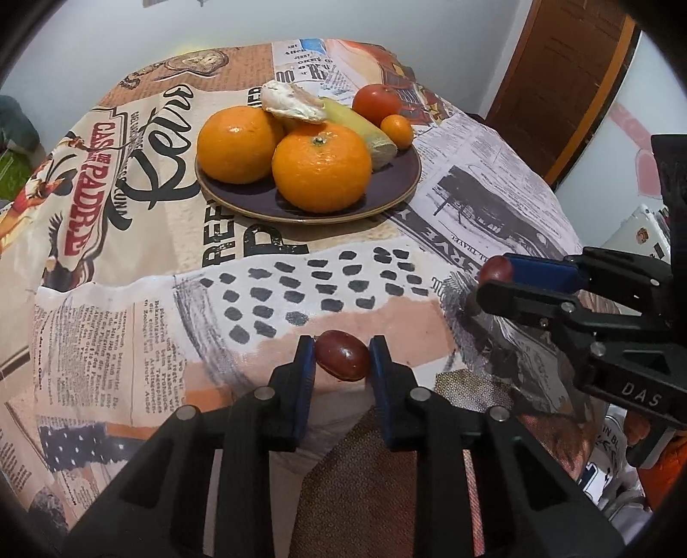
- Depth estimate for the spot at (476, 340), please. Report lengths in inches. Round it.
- 6in, roughly.
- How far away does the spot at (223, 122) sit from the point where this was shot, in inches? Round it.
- Its depth is about 6in.
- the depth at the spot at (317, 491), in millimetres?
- Approximately 86mm.
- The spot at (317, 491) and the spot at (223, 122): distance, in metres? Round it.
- Straight line: 0.22m.
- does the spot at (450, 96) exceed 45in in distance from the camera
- Yes
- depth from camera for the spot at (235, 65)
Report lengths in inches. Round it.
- It's about 13in away.
